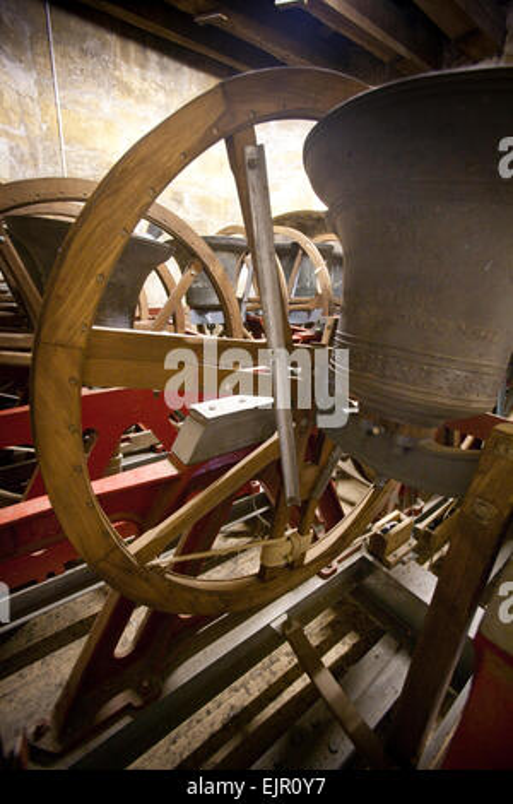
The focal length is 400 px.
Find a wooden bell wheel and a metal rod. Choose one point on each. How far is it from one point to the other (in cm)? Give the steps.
Wooden bell wheel: at (146, 361), depth ≈ 112.3 cm
Metal rod: at (272, 313), depth ≈ 119.2 cm
Offset in the image plane ≈ 38.7 cm
Depth offset = 119.2 - 112.3 = 6.9 cm
Straight-line distance = √(offset in the image plane² + depth offset²) = √(38.7² + 6.9²) = 39.3 cm
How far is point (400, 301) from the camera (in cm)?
104.6
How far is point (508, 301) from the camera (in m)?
1.014
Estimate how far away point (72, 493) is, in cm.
107.3
